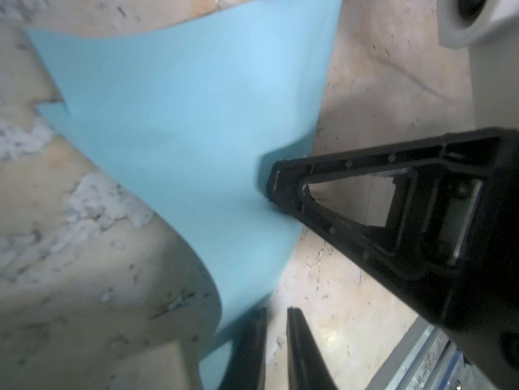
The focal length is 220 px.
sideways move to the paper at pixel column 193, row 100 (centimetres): 3.1 left
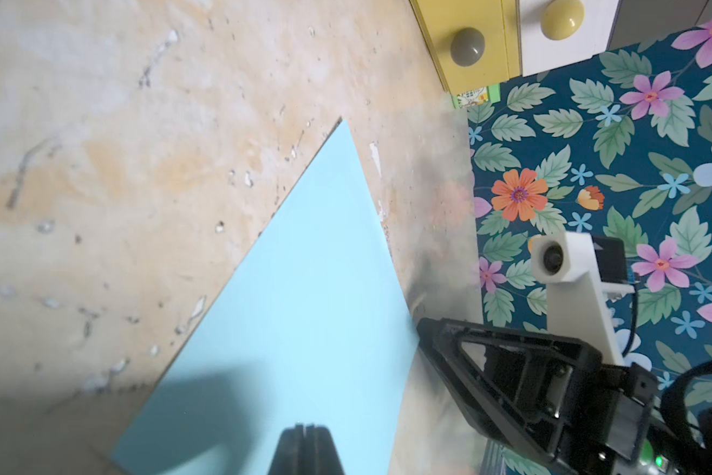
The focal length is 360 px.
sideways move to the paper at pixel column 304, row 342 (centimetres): 0.3 left
